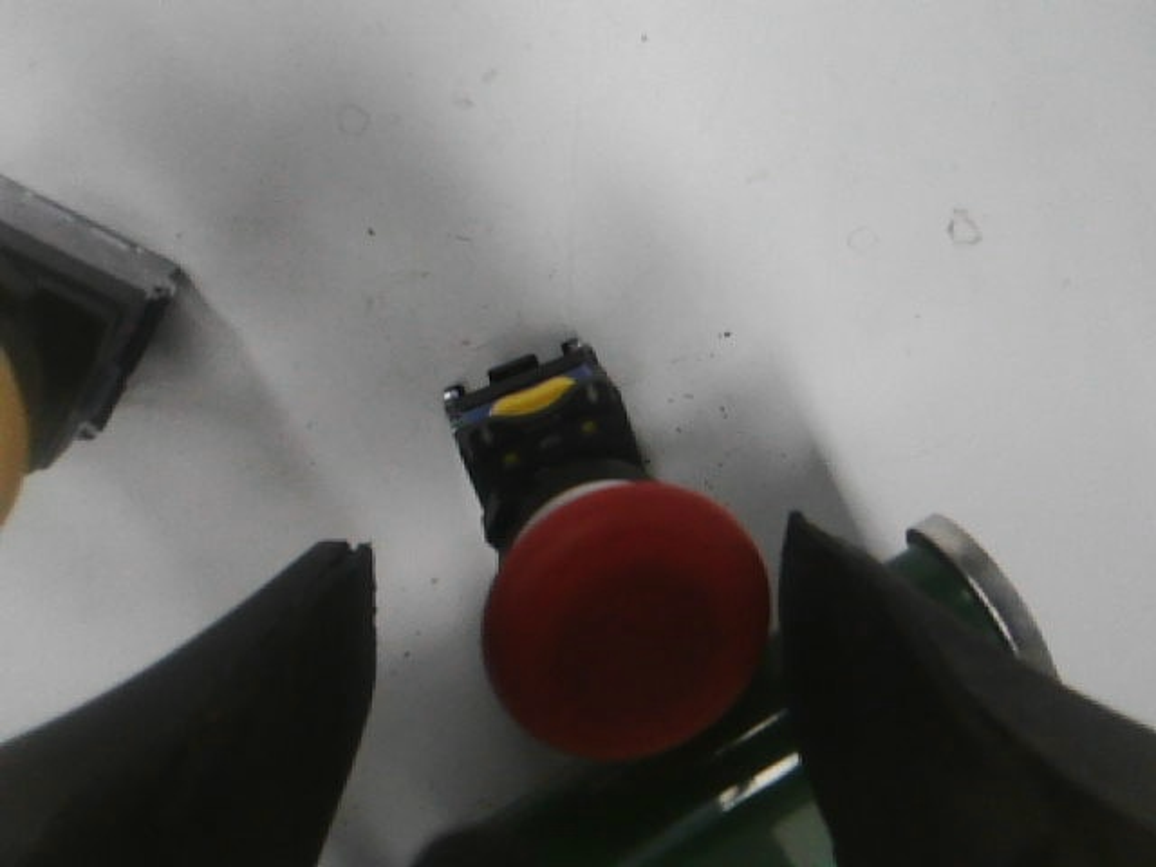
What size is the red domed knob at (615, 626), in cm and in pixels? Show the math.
Real span ≈ 3.8 cm
Endpoints: (493, 683), (760, 560)
Span in the image = sqrt((760 - 493)^2 + (683 - 560)^2) = 294 px
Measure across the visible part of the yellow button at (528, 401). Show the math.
Real span ≈ 1.4 cm
Endpoints: (494, 415), (574, 383)
Span in the image = sqrt((574 - 494)^2 + (415 - 383)^2) = 86 px
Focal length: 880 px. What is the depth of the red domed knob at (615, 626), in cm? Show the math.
Distance = focal length * real span / span in the image = 880 * 3.8 / 294 = 11.4 cm
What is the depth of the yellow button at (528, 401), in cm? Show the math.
Distance = focal length * real span / span in the image = 880 * 1.4 / 86 = 14.3 cm
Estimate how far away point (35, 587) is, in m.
0.172
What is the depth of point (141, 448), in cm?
16.9
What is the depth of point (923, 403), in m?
0.204
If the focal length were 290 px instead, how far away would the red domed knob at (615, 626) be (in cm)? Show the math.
Distance = focal length * real span / span in the image = 290 * 3.8 / 294 = 3.7 cm
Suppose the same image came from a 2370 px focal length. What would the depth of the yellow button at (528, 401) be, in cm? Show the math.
Distance = focal length * real span / span in the image = 2370 * 1.4 / 86 = 38.6 cm
